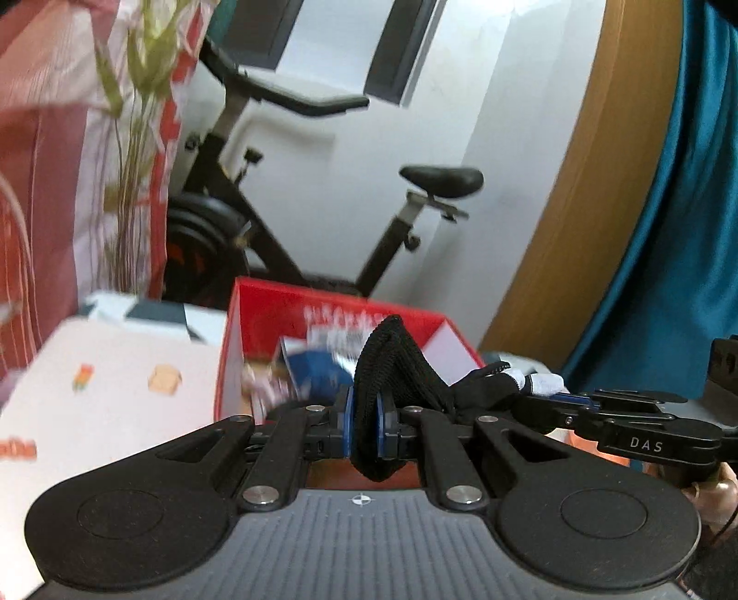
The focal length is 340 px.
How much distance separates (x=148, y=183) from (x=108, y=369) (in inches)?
16.64

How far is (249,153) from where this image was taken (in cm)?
80.5

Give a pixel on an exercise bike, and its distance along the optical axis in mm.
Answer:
(260, 233), 927 mm

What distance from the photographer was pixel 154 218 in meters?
0.663

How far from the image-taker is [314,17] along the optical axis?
93.5 centimetres

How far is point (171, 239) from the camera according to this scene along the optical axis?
33.54 inches

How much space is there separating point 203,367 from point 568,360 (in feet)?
3.335

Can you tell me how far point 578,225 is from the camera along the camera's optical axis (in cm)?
70.3

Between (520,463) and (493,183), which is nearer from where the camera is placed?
(520,463)

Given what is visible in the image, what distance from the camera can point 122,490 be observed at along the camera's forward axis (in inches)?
2.02

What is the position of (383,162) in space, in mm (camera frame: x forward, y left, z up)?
(1149, -70, 535)

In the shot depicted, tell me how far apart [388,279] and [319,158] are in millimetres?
553

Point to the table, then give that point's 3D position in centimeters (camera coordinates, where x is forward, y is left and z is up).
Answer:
(116,383), at (34.4, 31.1, -8.9)

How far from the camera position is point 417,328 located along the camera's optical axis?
498 millimetres

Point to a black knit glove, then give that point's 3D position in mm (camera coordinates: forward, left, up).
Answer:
(392, 369), at (147, -12, -25)

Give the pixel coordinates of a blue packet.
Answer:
(318,374)

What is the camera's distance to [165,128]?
562mm

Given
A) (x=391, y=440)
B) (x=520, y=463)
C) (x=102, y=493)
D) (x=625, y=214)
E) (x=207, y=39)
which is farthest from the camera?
(x=625, y=214)

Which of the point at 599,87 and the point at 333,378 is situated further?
the point at 599,87

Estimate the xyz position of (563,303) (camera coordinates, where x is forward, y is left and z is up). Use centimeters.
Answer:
(82.2, -53.9, 2.4)

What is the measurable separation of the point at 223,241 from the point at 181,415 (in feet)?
2.117
